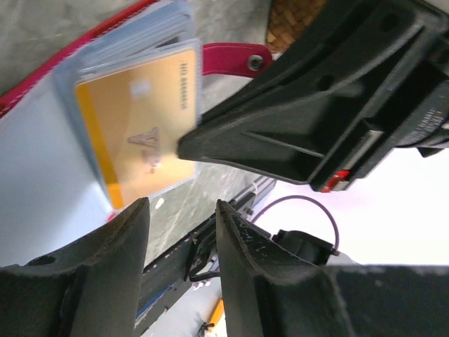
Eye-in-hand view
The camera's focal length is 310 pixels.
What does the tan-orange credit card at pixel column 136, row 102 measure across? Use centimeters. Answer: 5.4
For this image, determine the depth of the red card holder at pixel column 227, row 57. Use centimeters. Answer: 18.9
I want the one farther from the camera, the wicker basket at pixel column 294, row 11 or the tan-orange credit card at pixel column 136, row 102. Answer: wicker basket
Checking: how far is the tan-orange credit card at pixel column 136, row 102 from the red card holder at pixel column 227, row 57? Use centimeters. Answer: 8.3
